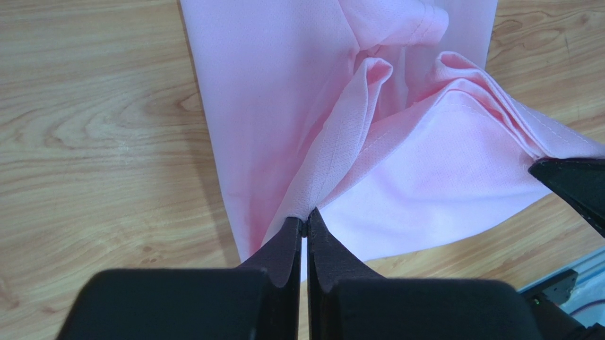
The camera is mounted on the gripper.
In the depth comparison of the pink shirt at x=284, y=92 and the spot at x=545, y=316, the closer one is the pink shirt at x=284, y=92.
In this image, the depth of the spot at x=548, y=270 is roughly 46.9 centimetres.
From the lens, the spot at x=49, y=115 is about 17.1 centimetres away.
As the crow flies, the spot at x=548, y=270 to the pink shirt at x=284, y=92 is 51.1 centimetres.
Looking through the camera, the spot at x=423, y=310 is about 3.0 centimetres away.
